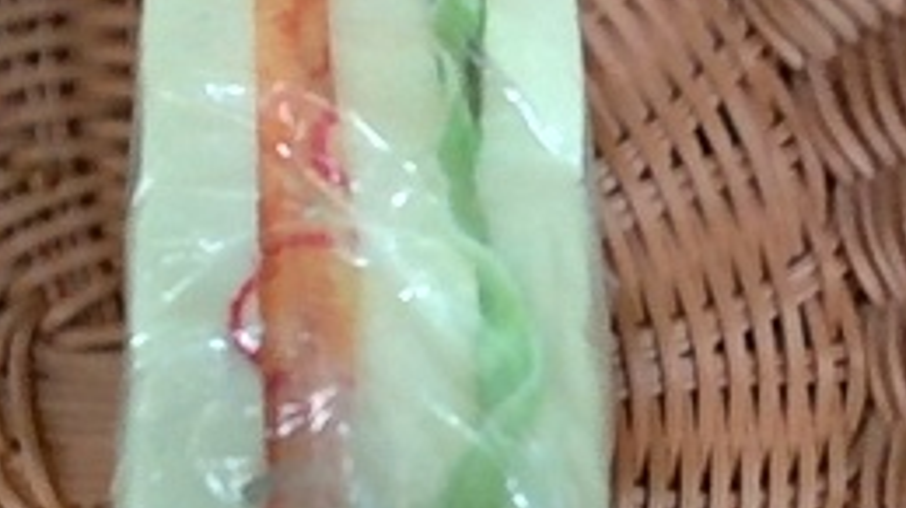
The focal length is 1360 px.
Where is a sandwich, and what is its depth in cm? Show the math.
Location: (362, 432)
Endpoints: (127, 381), (606, 381)
Apparent size = 606 - 127 = 479 px
Actual size: about 4.6 cm
Distance from the camera = focal length * actual size / apparent size = 1360 * 4.6 / 479 = 13.1 cm
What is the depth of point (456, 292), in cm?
12.9
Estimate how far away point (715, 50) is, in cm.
19.8
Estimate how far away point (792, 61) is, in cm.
19.3
